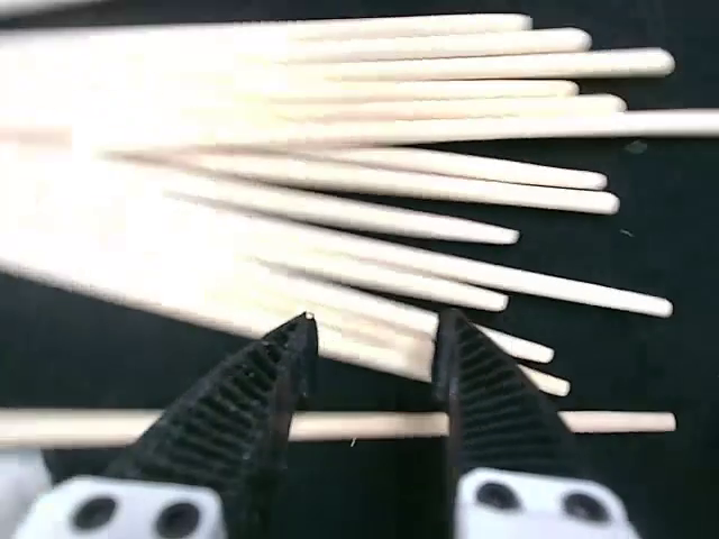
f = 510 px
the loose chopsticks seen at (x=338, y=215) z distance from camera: 5.8 in
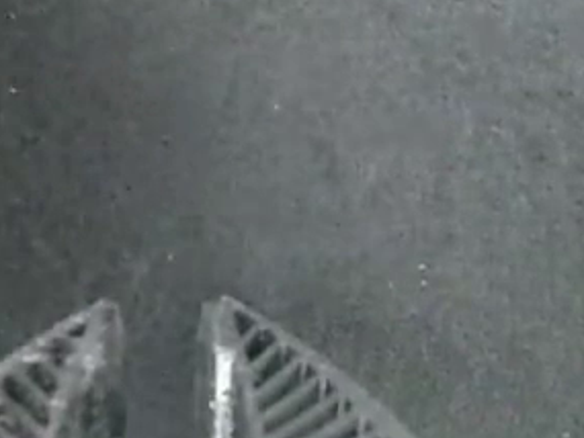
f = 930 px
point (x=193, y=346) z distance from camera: 6.4 in
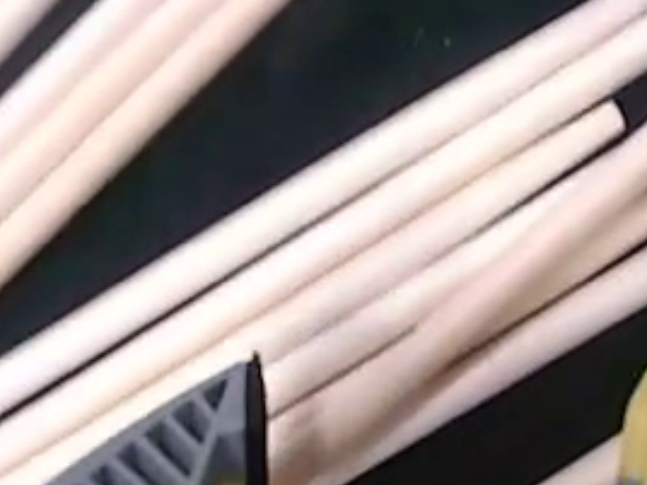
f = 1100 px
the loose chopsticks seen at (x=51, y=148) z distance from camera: 5.5 in
